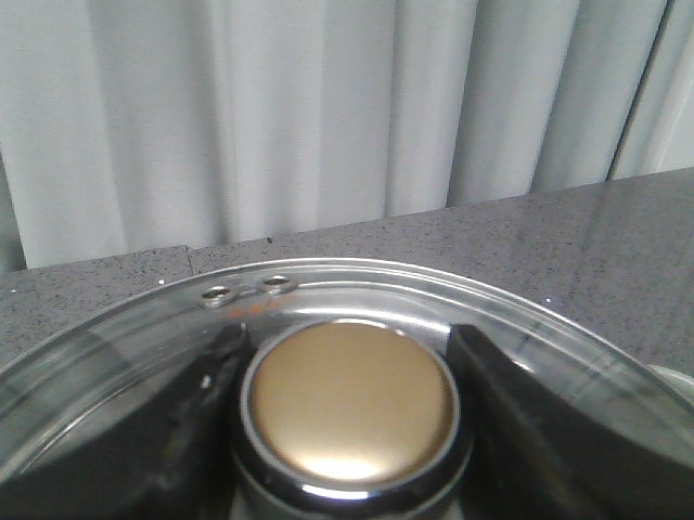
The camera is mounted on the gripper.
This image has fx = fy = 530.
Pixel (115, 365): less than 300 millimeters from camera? Yep
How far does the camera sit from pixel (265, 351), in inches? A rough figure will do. 4
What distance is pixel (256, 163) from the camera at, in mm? 473
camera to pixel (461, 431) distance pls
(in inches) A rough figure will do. 3
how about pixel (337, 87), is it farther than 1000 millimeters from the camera Nope
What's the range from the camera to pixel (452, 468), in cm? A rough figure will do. 8
